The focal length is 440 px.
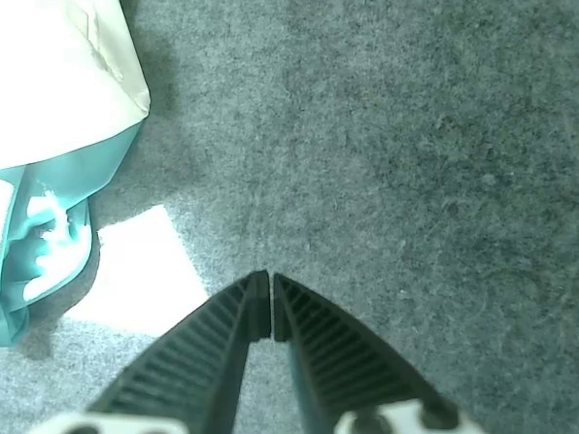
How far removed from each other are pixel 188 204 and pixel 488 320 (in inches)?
7.27

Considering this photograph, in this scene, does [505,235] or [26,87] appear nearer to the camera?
[26,87]

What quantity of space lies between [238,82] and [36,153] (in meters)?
0.112

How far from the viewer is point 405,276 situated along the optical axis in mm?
252

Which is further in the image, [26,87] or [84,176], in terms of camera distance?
[84,176]

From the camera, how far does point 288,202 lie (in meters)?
0.254

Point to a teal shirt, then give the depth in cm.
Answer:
(38, 239), 24.5 cm

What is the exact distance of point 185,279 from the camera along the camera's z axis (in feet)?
0.854

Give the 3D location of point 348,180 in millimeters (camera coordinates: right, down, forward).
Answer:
(34, -21, 252)

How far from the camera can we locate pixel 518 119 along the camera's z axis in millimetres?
244

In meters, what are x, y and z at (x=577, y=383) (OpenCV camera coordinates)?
(0.163, 0.094, 0.248)

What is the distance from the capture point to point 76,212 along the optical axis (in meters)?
0.252

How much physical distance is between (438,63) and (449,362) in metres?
0.170

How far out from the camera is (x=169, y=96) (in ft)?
0.842

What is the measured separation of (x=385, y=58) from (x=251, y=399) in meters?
0.212

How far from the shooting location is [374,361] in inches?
3.61

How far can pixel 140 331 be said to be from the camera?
26.3 centimetres

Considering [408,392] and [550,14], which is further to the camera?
[550,14]

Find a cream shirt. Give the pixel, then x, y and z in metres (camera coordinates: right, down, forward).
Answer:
(54,64), at (-0.099, -0.064, 0.186)
